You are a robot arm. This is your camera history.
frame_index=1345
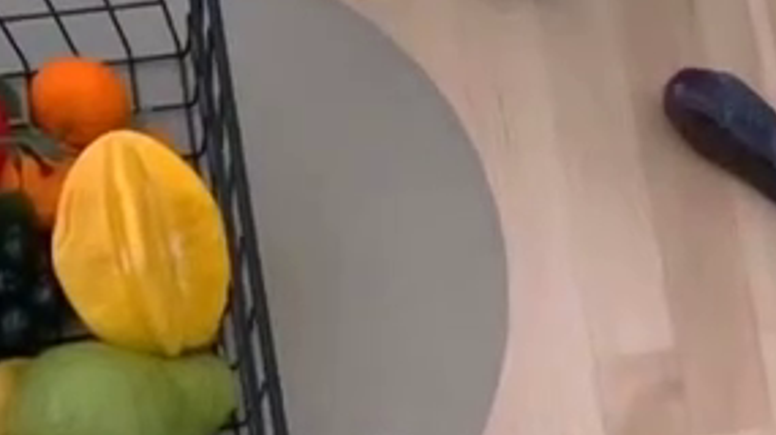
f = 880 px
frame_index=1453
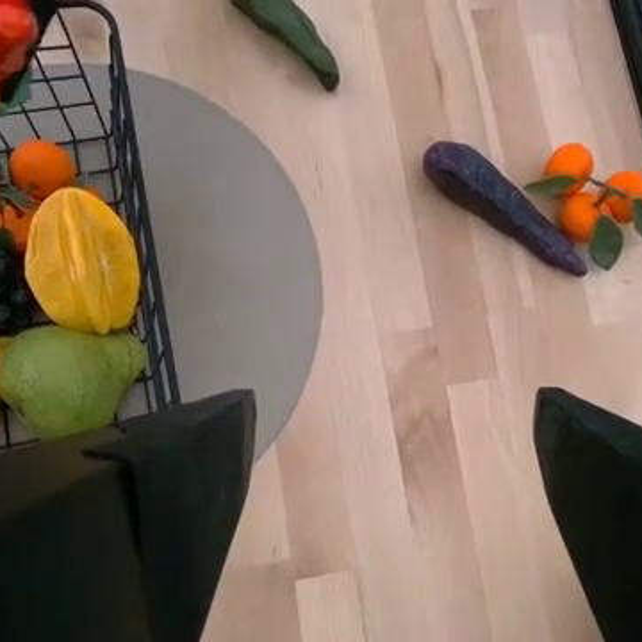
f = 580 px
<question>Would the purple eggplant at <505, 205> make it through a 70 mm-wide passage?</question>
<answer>yes</answer>
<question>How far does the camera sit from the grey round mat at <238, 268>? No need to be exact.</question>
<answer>about 461 mm</answer>
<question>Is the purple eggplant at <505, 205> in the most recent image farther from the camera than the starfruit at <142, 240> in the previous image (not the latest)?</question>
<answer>yes</answer>
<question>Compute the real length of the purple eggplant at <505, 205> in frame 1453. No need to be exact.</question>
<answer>about 169 mm</answer>
